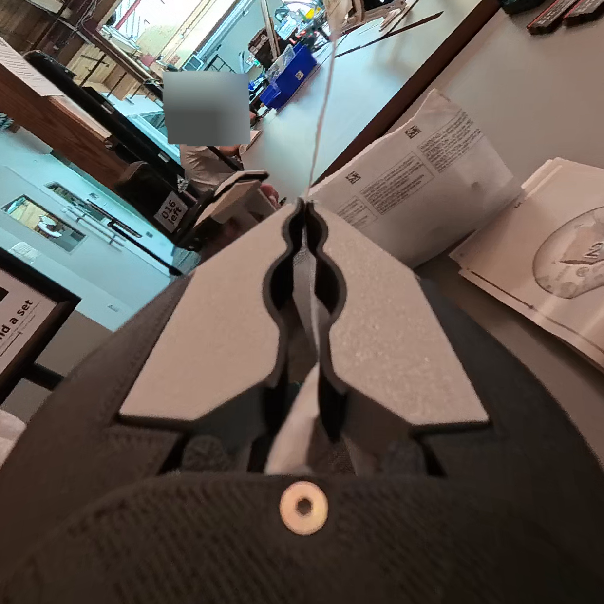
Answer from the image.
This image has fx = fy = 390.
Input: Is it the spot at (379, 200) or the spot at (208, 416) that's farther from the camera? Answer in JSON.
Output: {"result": "spot at (379, 200)"}
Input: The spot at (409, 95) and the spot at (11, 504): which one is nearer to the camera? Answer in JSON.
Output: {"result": "spot at (11, 504)"}
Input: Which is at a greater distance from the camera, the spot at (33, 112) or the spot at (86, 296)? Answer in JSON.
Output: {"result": "spot at (86, 296)"}
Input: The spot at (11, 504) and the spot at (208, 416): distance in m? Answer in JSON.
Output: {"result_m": 0.027}
